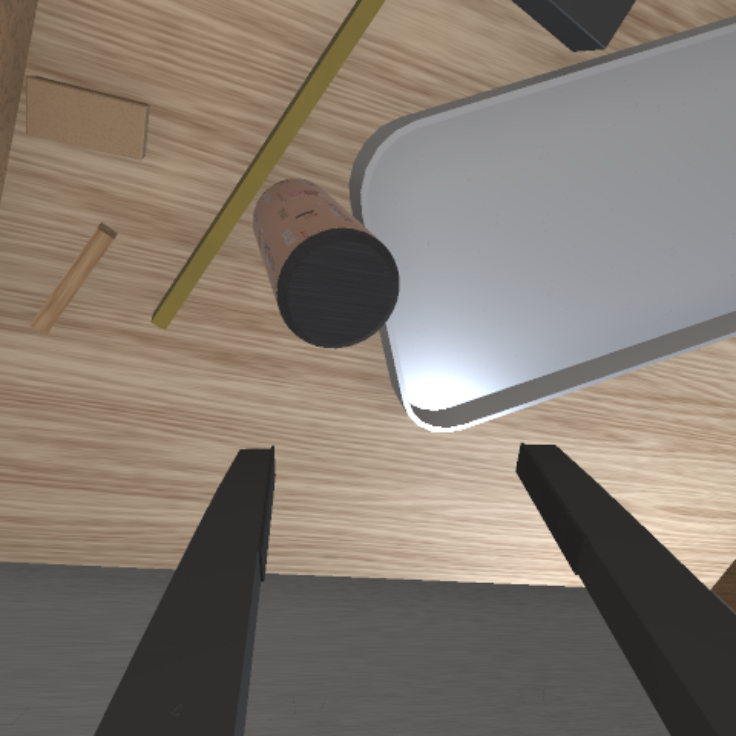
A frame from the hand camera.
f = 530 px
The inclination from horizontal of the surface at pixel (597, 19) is 0°.
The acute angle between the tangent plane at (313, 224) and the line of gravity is 0°.
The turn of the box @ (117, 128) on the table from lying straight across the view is 16°.
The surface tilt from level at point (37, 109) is 0°.
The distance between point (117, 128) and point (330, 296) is 15.3 cm.
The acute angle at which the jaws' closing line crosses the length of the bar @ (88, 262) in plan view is 49°.
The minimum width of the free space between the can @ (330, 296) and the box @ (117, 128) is 6.7 cm.
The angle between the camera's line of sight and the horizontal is 58°.
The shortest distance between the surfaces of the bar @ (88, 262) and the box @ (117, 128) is 4.2 cm.
